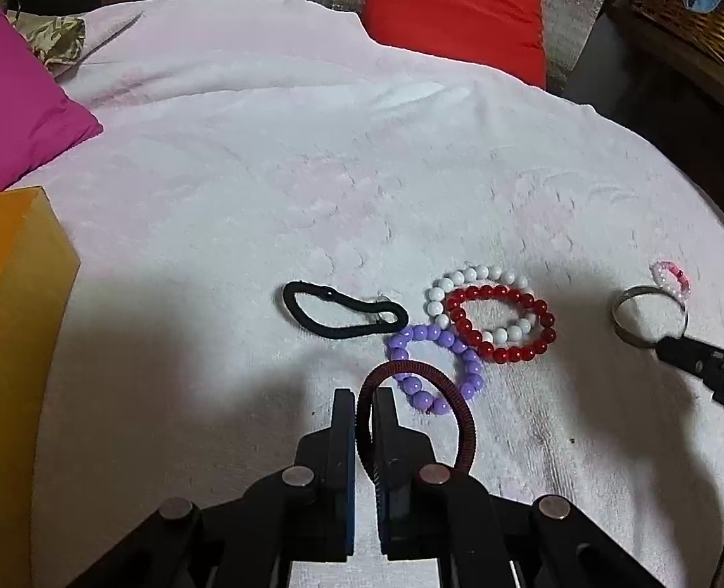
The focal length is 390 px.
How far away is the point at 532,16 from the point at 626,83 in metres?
0.485

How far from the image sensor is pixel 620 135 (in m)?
0.533

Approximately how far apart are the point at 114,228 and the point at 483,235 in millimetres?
254

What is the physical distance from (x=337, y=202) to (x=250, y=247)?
71 mm

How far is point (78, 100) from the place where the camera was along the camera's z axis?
335 mm

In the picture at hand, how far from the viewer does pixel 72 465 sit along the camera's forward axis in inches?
4.97

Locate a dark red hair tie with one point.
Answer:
(468, 429)

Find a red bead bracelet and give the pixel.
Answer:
(503,328)

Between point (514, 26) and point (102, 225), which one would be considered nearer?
point (102, 225)

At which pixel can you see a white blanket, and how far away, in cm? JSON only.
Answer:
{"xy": [294, 169], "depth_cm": 27.6}

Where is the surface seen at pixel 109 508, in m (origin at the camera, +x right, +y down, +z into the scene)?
(-0.107, 0.091, 0.120)

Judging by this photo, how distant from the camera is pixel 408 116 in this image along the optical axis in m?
0.368

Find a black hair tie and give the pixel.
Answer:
(338, 309)

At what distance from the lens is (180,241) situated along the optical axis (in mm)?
216

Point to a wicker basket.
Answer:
[718, 11]

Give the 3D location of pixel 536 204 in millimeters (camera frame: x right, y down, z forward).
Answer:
(148, -76, 300)

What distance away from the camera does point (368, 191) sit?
27.2cm

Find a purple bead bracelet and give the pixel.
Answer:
[433, 366]

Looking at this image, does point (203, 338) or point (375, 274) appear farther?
point (375, 274)

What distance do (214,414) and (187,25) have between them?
0.467 m

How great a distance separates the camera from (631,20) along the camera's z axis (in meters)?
0.604

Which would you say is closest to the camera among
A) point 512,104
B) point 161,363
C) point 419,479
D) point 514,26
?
point 419,479

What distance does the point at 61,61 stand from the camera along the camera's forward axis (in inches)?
11.32
